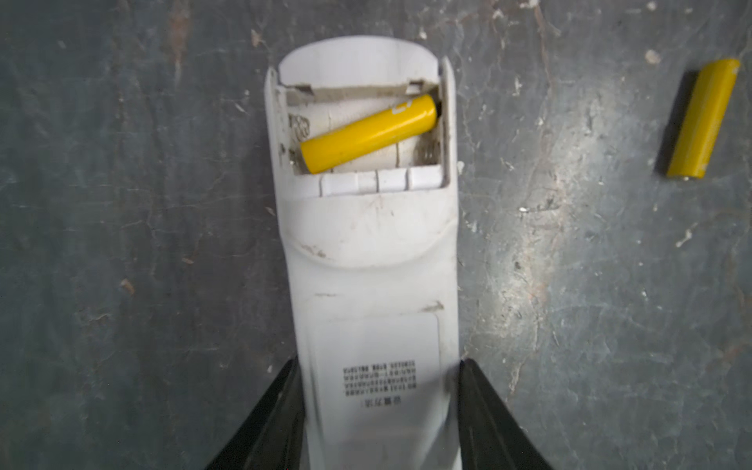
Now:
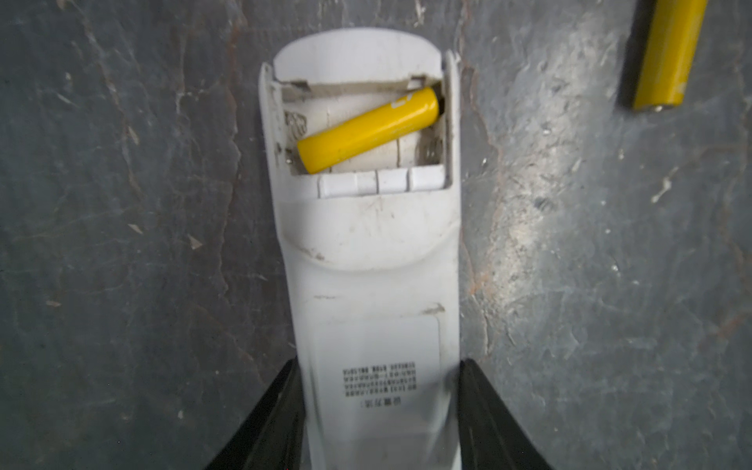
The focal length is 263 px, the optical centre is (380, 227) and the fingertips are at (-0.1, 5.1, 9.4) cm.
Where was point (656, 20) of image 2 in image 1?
[687, 117]
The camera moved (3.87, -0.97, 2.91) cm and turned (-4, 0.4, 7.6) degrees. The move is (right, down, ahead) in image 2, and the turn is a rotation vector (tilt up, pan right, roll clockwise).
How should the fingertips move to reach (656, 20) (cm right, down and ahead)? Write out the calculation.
Same point in image 1: (687, 117)
Lens distortion: small
Corrected for the turn = (687, 117) rotated by (4, -0.4, -7.6) degrees = (675, 54)
Parallax in y = 54 - 20 = 34 px
Pixels from centre = 54 - 227 = -173 px
Depth = (focal length × move down - pixels from centre × move ahead) / parallax = (263 × (-0.97) - (-173) × 2.91) / 34 = (-255.11 - (-503.43)) / 34 = 248.32 / 34 = 7.3 cm
Right of the camera ≈ 7.7 cm
Down from the camera ≈ -5.4 cm
Offset = (right, down, depth) - fingertips = (7.7, -5.4, 7.3) - (-0.1, 5.1, 9.4) = (7.8, -10.5, -2.1) cm
If I closed now, would that point be between the fingertips? no
